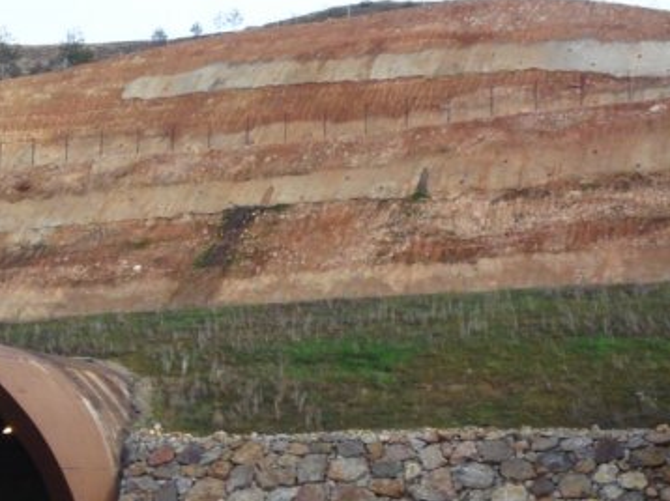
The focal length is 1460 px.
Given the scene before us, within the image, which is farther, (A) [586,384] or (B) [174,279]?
(B) [174,279]

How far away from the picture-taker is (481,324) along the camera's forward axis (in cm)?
4496

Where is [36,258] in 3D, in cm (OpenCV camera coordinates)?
(-1354, 38, 6564)

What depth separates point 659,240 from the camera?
56490 millimetres

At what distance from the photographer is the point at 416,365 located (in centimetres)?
4025

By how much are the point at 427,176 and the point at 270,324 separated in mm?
20494

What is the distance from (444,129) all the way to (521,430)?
42.4 metres

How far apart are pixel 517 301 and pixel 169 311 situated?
45.8 feet

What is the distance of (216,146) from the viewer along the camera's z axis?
79333 mm

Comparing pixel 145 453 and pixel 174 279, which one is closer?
pixel 145 453

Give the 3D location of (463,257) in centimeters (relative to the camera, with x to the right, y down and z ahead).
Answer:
(510, 27, 5821)

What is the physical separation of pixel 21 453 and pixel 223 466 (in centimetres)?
927

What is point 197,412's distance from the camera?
37.3 metres

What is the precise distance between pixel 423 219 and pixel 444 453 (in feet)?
105

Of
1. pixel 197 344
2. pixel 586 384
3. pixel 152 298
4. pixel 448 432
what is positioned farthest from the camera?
pixel 152 298

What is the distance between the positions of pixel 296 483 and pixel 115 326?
1998 cm

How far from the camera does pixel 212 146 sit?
260 ft

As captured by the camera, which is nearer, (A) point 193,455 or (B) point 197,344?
(A) point 193,455

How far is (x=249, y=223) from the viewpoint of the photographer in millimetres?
65407

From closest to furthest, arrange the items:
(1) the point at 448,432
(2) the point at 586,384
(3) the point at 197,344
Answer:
(1) the point at 448,432 → (2) the point at 586,384 → (3) the point at 197,344

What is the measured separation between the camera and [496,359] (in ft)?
131

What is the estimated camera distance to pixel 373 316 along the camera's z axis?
48064 millimetres

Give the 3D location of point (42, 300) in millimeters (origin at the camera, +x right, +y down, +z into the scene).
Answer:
(-12413, 2098, 61308)
